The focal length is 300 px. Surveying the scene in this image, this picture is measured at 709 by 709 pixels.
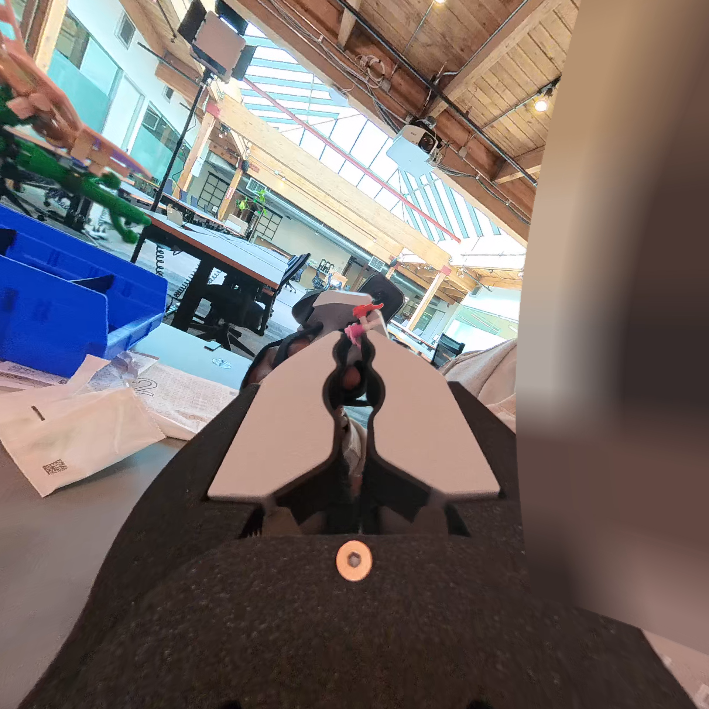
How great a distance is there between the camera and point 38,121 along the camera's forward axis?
83 mm

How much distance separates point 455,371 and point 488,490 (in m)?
0.364

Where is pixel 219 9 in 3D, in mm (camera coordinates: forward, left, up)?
(1542, 698, 1790)

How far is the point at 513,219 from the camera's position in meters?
4.237

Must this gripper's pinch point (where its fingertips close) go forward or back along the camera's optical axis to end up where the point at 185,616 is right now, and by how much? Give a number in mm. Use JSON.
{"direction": "back", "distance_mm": 100}

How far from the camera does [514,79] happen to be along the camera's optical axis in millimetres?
2818

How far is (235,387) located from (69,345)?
8.81 inches

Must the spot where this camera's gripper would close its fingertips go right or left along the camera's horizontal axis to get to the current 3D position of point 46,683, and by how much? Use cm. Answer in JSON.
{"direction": "left", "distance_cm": 4.3}

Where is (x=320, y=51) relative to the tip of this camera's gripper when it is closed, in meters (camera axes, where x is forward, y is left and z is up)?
(3.152, 0.379, 3.352)

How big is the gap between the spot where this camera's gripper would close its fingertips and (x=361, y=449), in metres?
0.225

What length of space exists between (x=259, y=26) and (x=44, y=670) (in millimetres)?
4894

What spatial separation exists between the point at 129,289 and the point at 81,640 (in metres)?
0.539

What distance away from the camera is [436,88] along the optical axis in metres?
2.914

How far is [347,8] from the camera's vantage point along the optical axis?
8.908 feet

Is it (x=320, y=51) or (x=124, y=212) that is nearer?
(x=124, y=212)

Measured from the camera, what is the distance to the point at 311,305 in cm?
19.9

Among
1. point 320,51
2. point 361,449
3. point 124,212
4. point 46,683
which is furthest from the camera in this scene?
point 320,51

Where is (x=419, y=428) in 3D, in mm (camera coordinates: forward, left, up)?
(79, -17, -20)

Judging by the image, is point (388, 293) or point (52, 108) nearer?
point (52, 108)

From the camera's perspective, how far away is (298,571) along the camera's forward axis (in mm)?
48

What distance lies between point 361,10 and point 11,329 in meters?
4.351

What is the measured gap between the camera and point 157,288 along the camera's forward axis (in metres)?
0.474

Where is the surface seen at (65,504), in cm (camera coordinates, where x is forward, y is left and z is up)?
(21.2, 20.6, -10.7)

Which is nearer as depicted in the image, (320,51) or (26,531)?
(26,531)

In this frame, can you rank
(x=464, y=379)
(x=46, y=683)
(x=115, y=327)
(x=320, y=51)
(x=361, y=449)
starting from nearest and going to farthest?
(x=46, y=683)
(x=361, y=449)
(x=464, y=379)
(x=115, y=327)
(x=320, y=51)

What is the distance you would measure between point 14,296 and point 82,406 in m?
0.122

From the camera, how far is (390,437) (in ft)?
0.251
